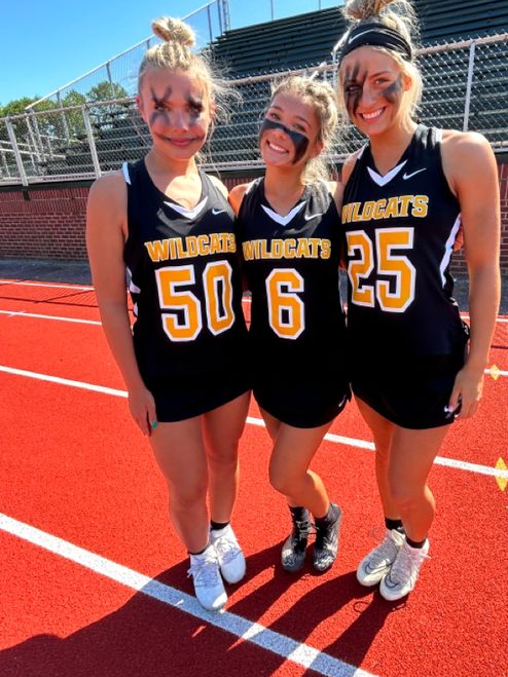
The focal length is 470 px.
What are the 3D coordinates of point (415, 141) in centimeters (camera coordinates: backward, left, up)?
(-163, -58, 70)

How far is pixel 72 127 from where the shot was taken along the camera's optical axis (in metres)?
13.2

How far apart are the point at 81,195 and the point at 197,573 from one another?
32.7 feet

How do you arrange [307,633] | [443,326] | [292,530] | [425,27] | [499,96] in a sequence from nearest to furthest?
[443,326]
[307,633]
[292,530]
[499,96]
[425,27]

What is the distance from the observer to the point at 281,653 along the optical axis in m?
2.05

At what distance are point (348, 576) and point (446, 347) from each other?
139 centimetres

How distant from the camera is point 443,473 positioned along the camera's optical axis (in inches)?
120

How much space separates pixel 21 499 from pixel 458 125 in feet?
28.8

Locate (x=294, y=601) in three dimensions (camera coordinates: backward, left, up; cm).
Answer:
(-230, -20, -128)

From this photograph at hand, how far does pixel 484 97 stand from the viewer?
7.59 metres

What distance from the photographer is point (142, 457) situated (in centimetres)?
359

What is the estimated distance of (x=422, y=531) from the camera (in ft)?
6.84

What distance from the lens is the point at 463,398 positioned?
5.63 ft

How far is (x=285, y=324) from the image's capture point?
189 centimetres

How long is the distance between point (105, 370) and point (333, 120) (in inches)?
161

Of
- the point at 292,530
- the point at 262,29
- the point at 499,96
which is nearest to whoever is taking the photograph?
the point at 292,530

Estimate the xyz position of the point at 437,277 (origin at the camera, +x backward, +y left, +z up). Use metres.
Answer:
(-1.66, -0.67, 0.22)

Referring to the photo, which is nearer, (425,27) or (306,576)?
(306,576)

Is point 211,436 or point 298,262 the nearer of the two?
point 298,262

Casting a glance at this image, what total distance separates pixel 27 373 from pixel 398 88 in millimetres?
5008

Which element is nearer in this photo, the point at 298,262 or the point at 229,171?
the point at 298,262

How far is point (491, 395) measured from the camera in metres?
3.91

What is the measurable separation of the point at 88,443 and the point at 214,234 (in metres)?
2.64
